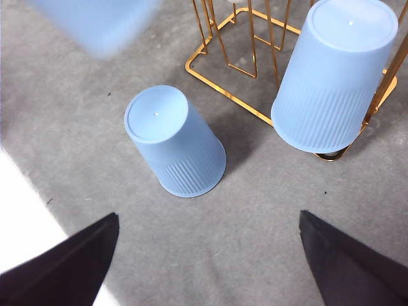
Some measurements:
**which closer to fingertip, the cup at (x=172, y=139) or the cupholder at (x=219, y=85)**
I'd say the cup.

